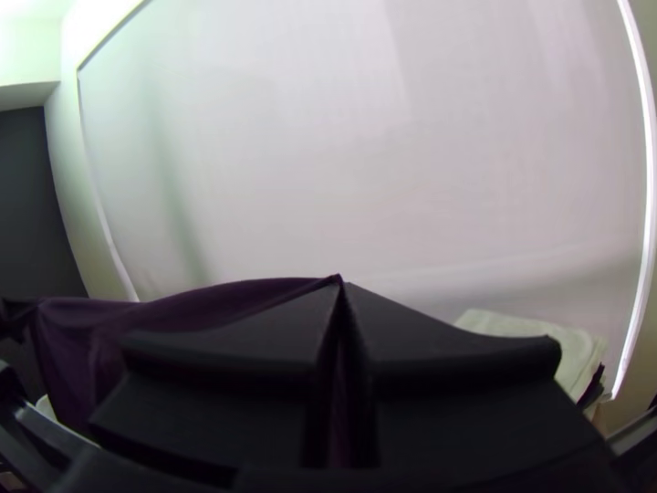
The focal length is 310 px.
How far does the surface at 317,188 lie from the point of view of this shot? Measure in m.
Approximately 0.738 m.
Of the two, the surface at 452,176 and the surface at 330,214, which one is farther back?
The surface at 330,214, it's more distant.
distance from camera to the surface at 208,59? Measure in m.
Close to 0.696 m.
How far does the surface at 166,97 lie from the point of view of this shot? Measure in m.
0.784 m or so.
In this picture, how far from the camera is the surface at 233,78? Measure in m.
Close to 0.698 m.
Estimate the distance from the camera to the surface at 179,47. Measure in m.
0.708 m, roughly.
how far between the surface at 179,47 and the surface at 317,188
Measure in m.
About 0.603 m apart.
